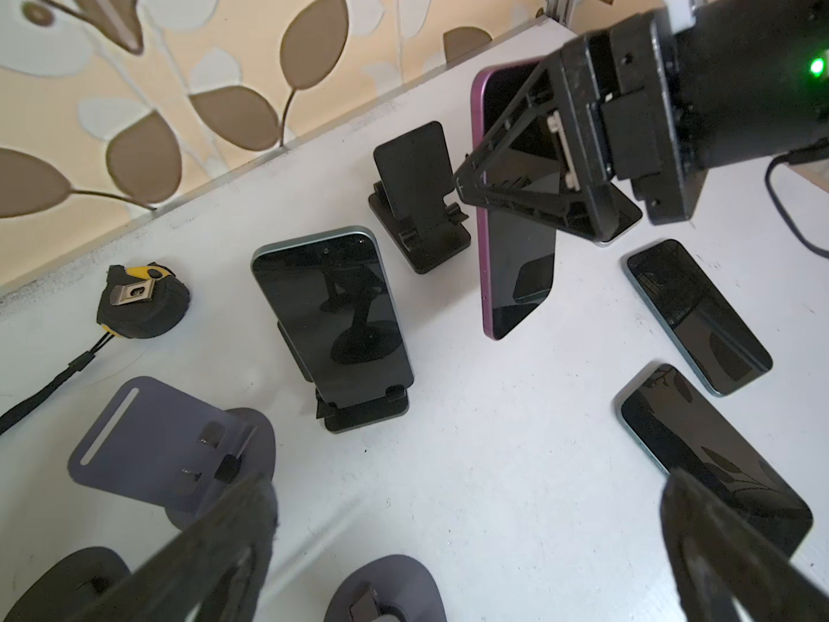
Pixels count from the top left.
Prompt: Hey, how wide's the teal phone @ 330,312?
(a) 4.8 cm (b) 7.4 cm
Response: (b) 7.4 cm

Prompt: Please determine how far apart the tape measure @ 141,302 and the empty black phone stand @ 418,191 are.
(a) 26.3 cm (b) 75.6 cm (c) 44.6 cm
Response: (a) 26.3 cm

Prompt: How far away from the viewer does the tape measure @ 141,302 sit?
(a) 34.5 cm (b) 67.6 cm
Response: (a) 34.5 cm

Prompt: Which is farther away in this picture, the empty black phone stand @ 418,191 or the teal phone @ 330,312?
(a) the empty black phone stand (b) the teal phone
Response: (a) the empty black phone stand

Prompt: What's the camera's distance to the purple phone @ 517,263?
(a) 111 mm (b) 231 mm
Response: (b) 231 mm

